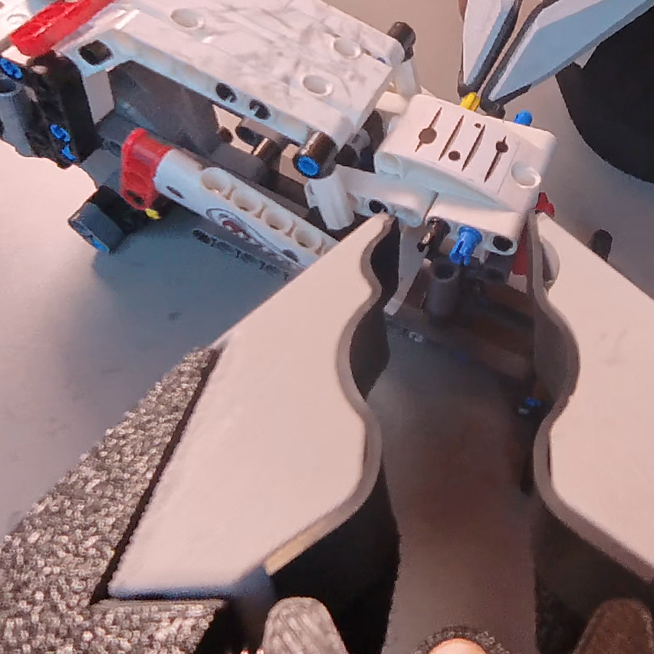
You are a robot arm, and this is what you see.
Looking at this photo, what's the depth of the white striped panel at pixel (468,147) (inches)? I'd say 6 in.
Is the spot at pixel (589,600) further back in the scene than the spot at pixel (87,116)? no
Am I right that the spot at pixel (114,81) is closer to the camera than the spot at pixel (6,371), or not? yes
I need to know if the spot at pixel (327,83) is closer than 11 in to the camera. yes
How far are the spot at pixel (6,371) and the white striped panel at pixel (468,147) from each other (inches)? About 6 in, straight-line.
